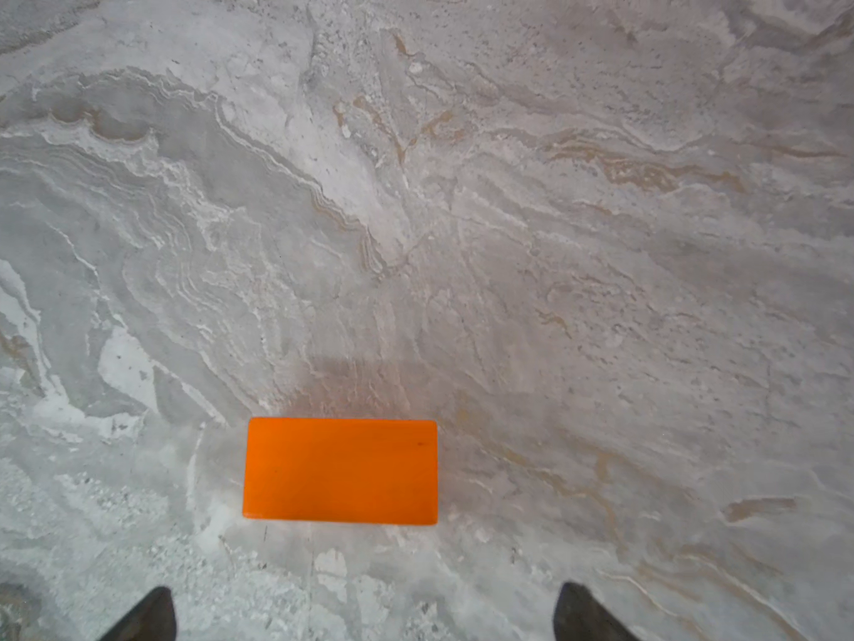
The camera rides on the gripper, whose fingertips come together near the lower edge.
**would 2 inches of forward travel leave the gripper short of the flat orange wooden brick near (340, 471)
True or false?**
False

